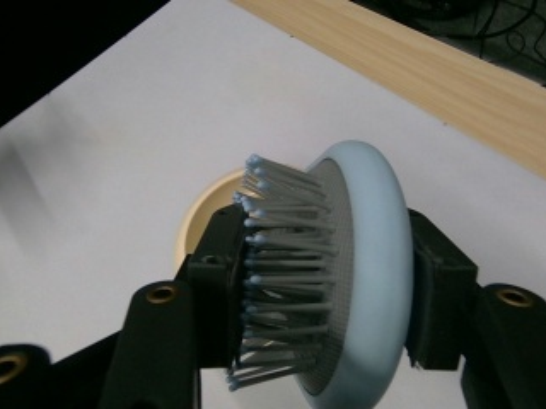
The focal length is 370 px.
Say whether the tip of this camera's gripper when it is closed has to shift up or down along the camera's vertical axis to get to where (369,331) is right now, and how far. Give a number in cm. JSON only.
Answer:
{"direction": "down", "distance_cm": 1.9}

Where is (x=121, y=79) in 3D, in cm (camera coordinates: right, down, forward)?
(-18.6, -15.5, 45.8)

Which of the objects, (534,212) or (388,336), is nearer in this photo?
(388,336)

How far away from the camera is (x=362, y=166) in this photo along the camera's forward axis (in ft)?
0.283

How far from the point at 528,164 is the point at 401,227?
0.959 ft

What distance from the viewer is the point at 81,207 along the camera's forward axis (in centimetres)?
37.7

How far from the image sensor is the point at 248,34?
0.435 m

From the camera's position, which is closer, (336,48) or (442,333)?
(442,333)

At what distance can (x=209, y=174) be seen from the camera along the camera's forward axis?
353mm

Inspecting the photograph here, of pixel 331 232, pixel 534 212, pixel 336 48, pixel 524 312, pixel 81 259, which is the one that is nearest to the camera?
pixel 524 312

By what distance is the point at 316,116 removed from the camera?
352 mm

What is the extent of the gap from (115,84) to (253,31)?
0.181m

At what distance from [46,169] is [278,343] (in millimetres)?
425

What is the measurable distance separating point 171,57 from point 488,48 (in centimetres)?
117.5

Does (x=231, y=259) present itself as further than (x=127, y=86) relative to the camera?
No

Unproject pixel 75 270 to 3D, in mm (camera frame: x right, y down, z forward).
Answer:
(-182, 61, 343)

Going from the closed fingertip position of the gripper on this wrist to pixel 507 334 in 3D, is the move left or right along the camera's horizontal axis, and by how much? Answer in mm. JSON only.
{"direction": "right", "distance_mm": 26}

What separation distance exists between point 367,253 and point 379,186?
0.62 inches

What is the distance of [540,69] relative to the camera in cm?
112.3

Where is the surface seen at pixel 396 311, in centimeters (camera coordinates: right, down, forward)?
(2.4, 2.1, 7.2)

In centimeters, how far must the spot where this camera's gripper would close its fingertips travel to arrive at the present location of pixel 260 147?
24.8

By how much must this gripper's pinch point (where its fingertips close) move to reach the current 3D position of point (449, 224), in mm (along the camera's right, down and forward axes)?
(121, 8, 161)

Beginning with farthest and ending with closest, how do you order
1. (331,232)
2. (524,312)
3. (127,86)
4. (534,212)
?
(127,86) → (534,212) → (331,232) → (524,312)

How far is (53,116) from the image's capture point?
459 millimetres

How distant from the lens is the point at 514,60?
116.0 cm

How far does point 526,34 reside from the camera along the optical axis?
1.189 meters
